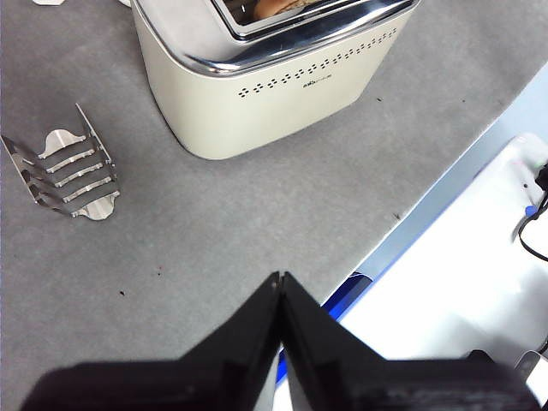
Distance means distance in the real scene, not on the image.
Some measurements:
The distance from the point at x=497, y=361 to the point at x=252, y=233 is 31.1 centimeters.
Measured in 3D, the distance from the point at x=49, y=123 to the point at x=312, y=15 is 31.5 centimeters.
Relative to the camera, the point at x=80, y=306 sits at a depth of 38.3 centimeters.
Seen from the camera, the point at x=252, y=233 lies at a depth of 43.5 centimeters.
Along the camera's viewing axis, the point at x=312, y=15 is 30.9 centimeters out.
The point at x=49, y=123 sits 43.5 centimeters from the camera.
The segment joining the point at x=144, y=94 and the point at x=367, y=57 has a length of 26.1 centimeters.
